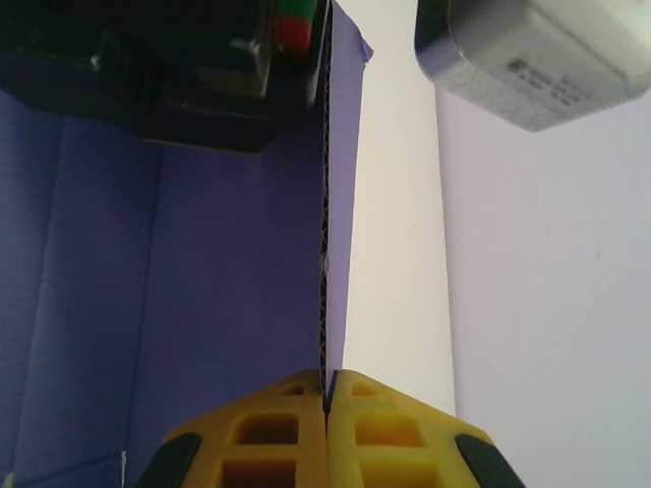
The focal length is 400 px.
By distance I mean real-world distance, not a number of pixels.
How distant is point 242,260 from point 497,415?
54.5 cm

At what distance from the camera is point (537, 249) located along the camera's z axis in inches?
19.46

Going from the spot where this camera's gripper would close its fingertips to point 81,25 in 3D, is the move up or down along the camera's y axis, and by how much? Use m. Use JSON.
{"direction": "up", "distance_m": 0.069}

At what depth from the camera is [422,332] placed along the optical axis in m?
0.47

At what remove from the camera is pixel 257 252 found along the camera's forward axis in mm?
141

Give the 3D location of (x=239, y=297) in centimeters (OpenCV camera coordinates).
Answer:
(-3.2, 2.0, 14.3)

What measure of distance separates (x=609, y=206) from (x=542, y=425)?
29.8cm

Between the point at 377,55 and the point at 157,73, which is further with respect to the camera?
the point at 377,55

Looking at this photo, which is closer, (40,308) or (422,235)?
(40,308)

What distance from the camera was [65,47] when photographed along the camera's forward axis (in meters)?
0.06

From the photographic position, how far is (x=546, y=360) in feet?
1.67

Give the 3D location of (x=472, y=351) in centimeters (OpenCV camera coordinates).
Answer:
(20.5, 15.3, 56.1)

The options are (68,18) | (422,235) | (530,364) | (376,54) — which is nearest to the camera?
(68,18)

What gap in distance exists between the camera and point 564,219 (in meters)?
0.47

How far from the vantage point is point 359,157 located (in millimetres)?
337

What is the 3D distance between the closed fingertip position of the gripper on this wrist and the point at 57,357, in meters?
0.11

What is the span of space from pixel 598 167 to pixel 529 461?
0.40 metres

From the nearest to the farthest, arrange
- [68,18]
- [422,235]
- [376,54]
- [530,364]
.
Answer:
[68,18], [376,54], [422,235], [530,364]

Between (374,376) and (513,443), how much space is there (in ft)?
1.08

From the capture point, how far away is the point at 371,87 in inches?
14.10

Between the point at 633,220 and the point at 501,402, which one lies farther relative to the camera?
the point at 501,402

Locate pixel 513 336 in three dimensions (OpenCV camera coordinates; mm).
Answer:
(248, 124, 528)

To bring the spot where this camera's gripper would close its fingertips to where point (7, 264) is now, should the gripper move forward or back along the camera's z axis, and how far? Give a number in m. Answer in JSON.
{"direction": "forward", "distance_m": 0.038}

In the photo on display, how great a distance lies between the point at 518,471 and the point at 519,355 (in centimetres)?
17.4

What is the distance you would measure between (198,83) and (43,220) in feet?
0.33

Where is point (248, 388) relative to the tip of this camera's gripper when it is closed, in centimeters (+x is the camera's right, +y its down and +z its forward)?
(-2.9, 1.5, 4.4)

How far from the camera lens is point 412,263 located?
438 millimetres
